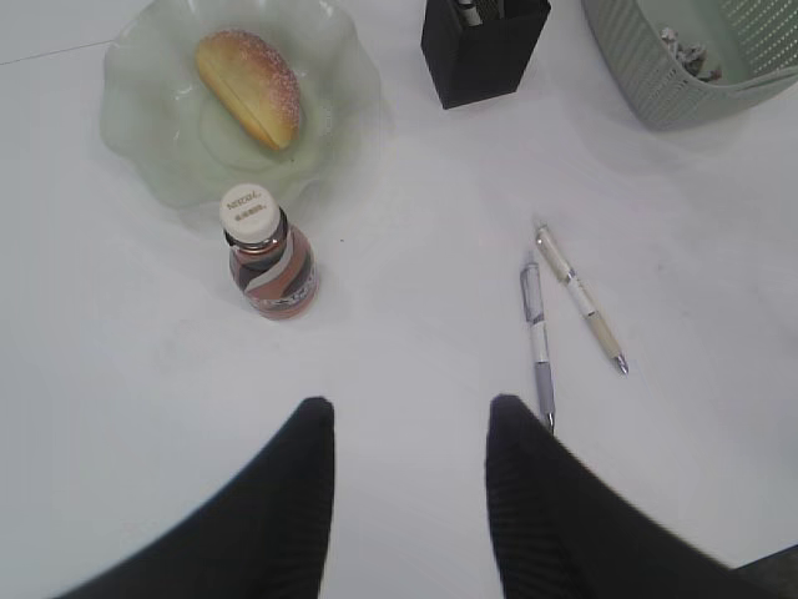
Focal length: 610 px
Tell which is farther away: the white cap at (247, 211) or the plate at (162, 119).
the plate
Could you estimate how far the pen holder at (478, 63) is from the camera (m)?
0.500 m
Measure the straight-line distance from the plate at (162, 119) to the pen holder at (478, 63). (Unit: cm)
26.6 cm
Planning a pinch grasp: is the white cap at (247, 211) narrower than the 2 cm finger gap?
no
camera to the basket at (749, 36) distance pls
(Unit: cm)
57.5 cm
